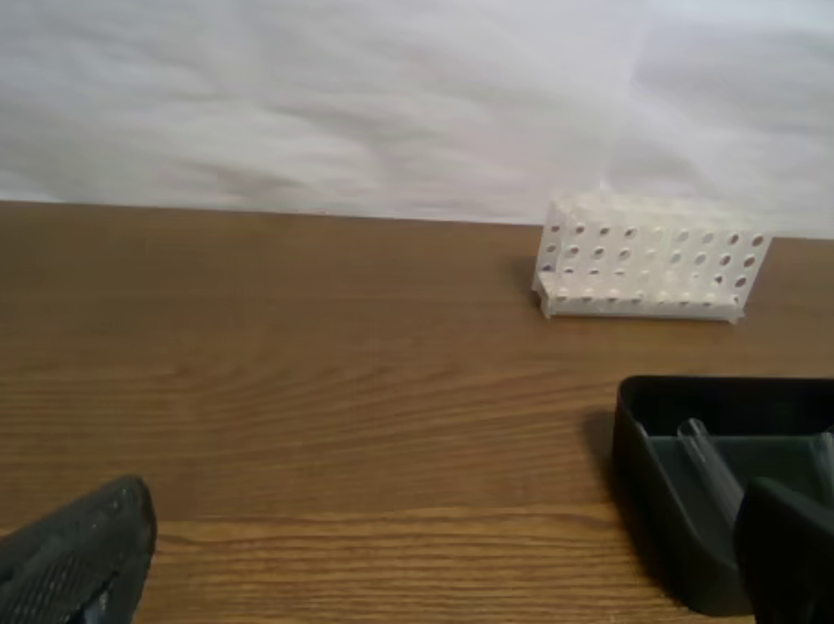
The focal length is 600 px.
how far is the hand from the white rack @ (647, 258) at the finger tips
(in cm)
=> 42.9
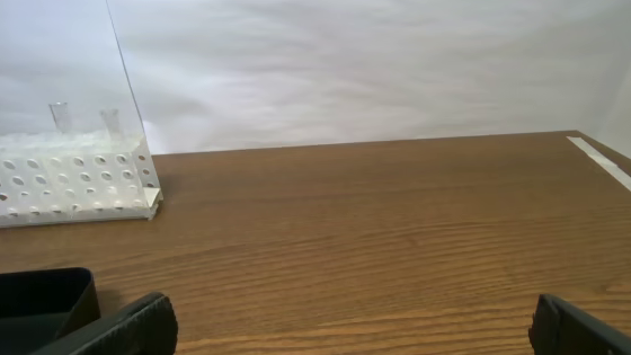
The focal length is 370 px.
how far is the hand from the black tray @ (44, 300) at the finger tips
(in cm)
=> 33.4
